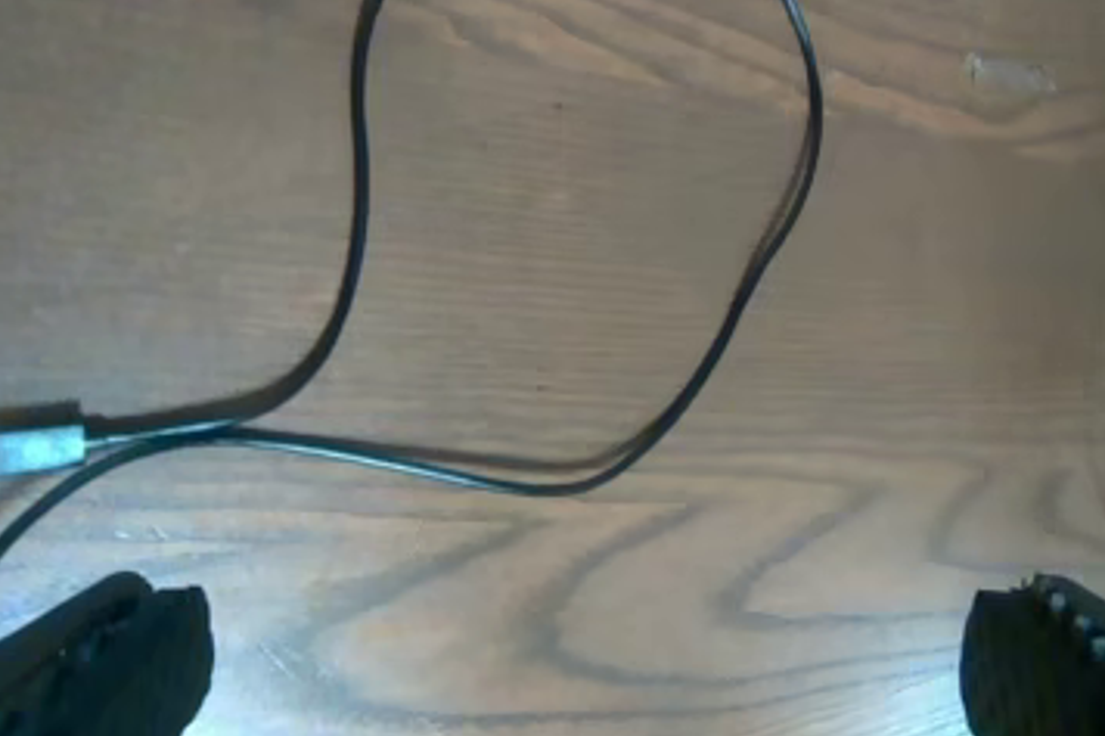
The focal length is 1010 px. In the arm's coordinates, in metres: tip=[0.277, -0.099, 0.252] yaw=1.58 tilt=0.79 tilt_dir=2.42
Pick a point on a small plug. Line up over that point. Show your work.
Small plug: pixel (23, 442)
Where the gripper would land: (116, 452)
Error right in the image ≈ -0.027 m
Error up in the image ≈ 0.004 m
Image right, in the arm's axes = (cos(yaw), sin(yaw)) = (cos(1.58), sin(1.58)) = (-0.009, 1.000)
Image up, in the arm's axes = (-sin(yaw), cos(yaw)) = (-1.000, -0.009)
Move = error right · image right + error up · image up = -0.027 · (-0.009, 1.000) + 0.004 · (-1.000, -0.009) = (-0.004, -0.027) m
Goal = tip + move = (0.277, -0.099) + (-0.004, -0.027) = (0.273, -0.126) m
Distance to move = √((-0.004)² + (-0.027)²) = 0.027 m
Lined up before moving (within 0.02 m)? 0.027 ≥ 0.02, so no
